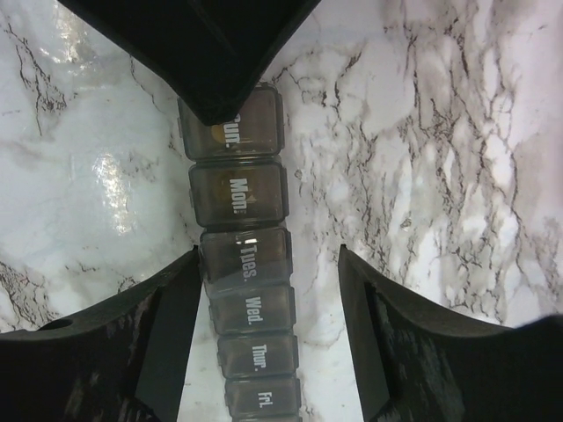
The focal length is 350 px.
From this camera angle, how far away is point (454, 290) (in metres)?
0.22

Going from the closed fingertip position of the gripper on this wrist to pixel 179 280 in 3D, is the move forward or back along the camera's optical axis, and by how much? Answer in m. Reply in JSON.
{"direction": "back", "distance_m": 0.035}

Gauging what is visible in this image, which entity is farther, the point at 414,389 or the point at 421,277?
the point at 421,277

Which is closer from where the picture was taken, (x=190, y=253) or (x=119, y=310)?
(x=119, y=310)

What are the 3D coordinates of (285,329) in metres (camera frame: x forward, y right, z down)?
(0.163, 0.001, 0.055)

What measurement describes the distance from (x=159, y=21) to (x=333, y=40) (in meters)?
0.09

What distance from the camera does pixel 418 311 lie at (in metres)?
0.08

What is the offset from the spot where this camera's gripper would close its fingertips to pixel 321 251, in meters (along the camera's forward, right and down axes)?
(0.039, 0.026, 0.002)

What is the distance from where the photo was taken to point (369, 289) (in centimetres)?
9.8

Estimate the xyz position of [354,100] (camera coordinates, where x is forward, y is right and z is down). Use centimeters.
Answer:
(16.4, 3.3, -5.3)

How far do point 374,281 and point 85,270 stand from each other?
13.6 centimetres

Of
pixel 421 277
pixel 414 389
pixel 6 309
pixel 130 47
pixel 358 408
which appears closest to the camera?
pixel 414 389

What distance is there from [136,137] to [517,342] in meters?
0.15

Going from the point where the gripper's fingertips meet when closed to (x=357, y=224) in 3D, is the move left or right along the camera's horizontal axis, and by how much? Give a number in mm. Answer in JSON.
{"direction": "right", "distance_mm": 46}

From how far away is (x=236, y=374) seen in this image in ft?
0.55

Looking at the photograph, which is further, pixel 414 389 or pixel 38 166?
pixel 38 166

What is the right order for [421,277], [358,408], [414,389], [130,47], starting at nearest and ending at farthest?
[414,389], [130,47], [421,277], [358,408]

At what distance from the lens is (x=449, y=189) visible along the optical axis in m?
0.19

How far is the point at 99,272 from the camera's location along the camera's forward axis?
0.17 metres

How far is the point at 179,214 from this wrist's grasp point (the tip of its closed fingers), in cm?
5.0

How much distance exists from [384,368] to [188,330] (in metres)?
0.07

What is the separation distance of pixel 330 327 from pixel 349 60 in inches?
5.80

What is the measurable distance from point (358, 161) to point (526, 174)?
107mm

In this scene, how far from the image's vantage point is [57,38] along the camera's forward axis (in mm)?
131

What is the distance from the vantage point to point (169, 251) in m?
0.17

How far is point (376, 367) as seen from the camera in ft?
0.29

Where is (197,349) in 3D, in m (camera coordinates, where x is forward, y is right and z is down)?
(0.192, -0.048, 0.076)
